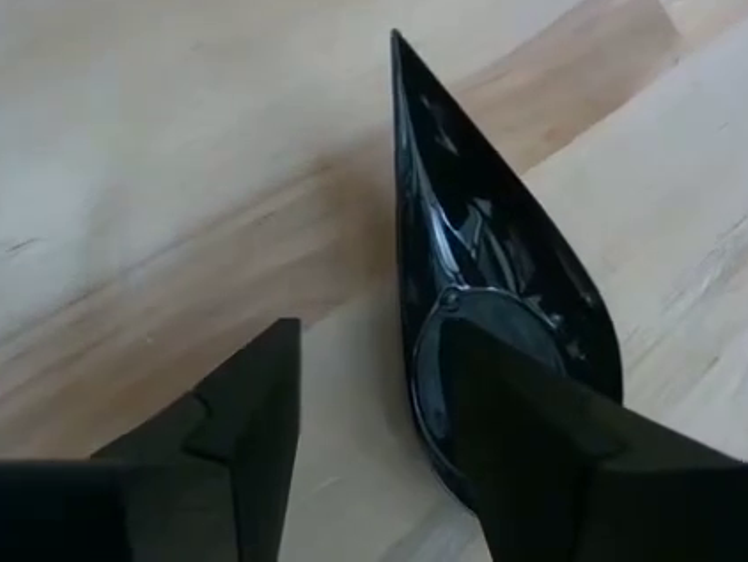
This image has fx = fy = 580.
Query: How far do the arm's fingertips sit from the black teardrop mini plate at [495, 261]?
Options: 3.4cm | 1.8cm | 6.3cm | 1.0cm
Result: 3.4cm
